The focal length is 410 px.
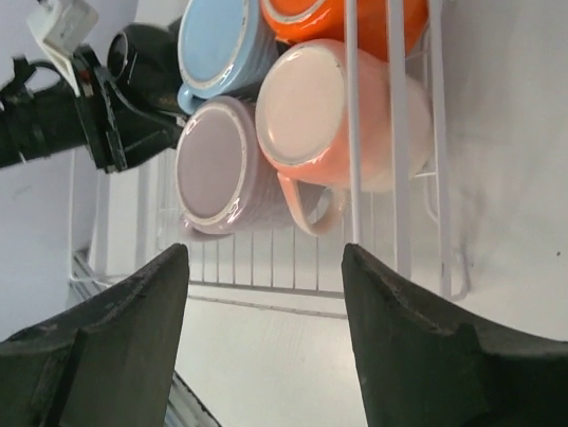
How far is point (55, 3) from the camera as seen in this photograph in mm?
300

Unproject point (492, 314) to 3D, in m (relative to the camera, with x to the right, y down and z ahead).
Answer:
(0.143, 0.069, 0.289)

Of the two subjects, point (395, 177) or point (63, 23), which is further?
point (63, 23)

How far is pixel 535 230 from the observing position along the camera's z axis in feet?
0.90

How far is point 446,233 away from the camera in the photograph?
0.27 meters

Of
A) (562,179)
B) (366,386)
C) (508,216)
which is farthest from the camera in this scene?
(508,216)

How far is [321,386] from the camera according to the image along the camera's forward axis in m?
0.39

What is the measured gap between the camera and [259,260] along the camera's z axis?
45.4 cm

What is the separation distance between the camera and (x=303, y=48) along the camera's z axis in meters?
0.24

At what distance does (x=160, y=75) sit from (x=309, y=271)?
228 millimetres

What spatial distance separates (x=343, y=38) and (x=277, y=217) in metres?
0.13

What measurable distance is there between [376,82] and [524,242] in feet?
0.49

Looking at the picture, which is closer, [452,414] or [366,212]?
[452,414]

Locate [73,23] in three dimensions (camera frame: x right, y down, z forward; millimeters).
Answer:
(-165, -148, 311)

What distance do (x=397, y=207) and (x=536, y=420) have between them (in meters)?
0.18

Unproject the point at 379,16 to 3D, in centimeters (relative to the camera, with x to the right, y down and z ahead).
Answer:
(5.7, -11.7, 24.2)

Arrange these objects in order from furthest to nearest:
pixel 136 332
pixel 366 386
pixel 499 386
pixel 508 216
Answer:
pixel 508 216 > pixel 366 386 > pixel 136 332 > pixel 499 386

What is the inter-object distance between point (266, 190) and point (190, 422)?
0.39 m

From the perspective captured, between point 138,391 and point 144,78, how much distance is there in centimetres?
32.5

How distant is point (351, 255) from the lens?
0.14m

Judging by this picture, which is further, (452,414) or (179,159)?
(179,159)

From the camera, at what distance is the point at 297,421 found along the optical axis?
406 millimetres

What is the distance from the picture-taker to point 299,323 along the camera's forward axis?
409mm
